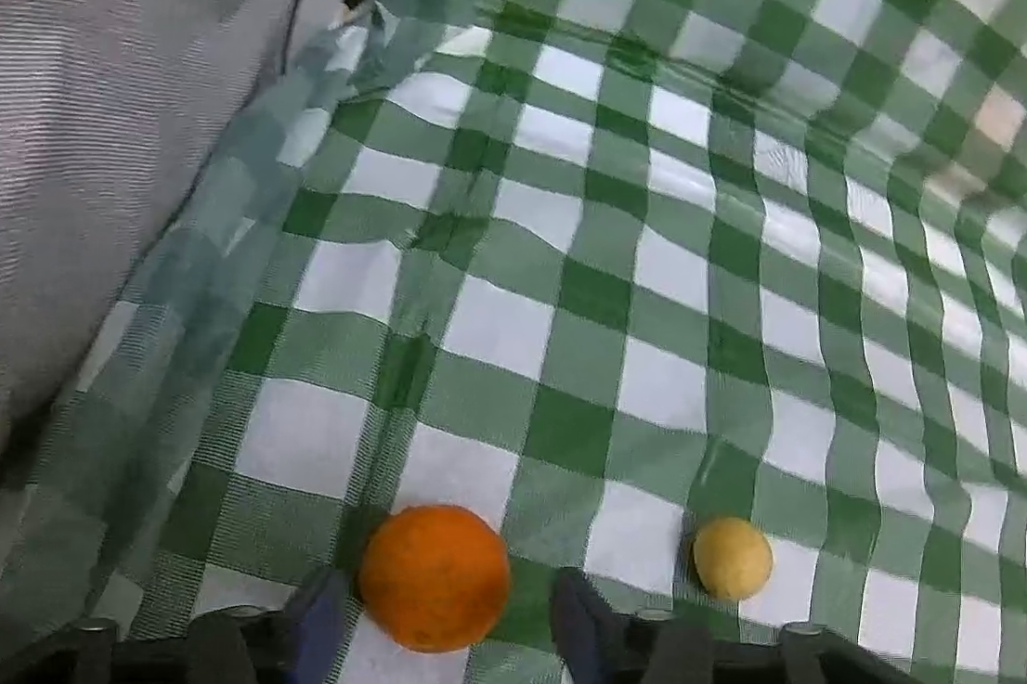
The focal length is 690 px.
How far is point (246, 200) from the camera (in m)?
0.209
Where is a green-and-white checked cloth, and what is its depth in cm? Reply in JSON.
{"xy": [761, 158], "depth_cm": 32.1}
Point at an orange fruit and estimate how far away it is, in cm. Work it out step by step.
Position in the image: (436, 573)
Edge pixels: (357, 578), (510, 578)
Size in pixels = 510 − 357 = 153 px
Physical size ≈ 3.8 cm
Depth = focal length × physical size / size in pixels = 690 × 3.8 / 153 = 17.1 cm
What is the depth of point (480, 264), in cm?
23.7
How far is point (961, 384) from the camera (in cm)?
28.4
